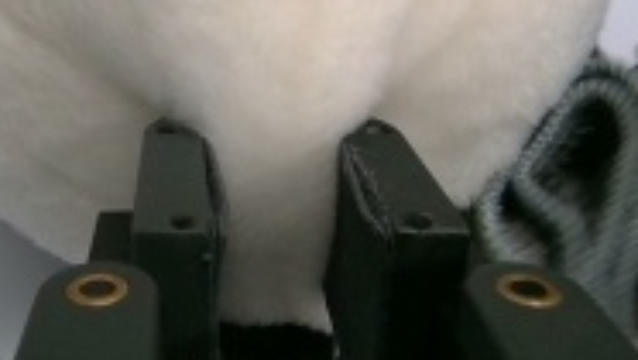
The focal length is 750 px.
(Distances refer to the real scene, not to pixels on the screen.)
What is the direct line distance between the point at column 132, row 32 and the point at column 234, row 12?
1.4 centimetres
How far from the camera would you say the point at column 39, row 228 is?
11.6 centimetres
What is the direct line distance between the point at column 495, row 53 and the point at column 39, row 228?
7.4 centimetres
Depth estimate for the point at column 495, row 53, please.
10.4 centimetres
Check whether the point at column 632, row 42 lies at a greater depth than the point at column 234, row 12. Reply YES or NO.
YES
